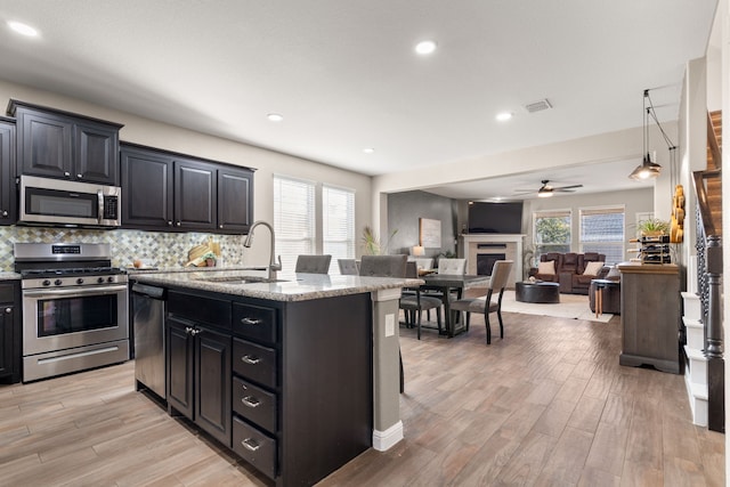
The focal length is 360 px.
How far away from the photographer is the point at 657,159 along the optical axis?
4.49 meters

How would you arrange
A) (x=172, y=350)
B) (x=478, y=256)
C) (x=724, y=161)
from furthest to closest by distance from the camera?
(x=478, y=256), (x=172, y=350), (x=724, y=161)

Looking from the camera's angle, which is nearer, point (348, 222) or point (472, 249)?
point (348, 222)

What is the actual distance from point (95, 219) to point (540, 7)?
413 centimetres

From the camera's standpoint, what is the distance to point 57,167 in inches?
130

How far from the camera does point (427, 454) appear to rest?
1.98 metres

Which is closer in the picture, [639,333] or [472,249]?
[639,333]

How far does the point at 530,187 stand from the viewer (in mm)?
9008

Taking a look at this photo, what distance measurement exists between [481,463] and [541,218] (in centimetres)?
1025

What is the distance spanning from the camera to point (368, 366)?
2045mm

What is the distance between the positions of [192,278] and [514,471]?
2220 mm

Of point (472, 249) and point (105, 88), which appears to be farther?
point (472, 249)

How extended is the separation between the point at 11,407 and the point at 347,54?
3609 millimetres

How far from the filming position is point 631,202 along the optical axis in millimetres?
9336

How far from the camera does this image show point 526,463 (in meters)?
1.90

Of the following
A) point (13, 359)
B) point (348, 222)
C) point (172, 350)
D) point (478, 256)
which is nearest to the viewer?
point (172, 350)

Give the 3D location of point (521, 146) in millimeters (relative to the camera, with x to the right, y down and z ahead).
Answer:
(2353, -1454, 5461)

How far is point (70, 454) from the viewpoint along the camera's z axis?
201 cm

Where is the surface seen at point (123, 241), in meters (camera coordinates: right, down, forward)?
(-2.70, -0.03, 4.08)

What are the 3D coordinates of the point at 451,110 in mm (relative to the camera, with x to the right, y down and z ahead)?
(969, -1502, 4098)

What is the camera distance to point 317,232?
6.36 m

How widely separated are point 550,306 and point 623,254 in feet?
13.1

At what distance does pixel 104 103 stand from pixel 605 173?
8.46 metres
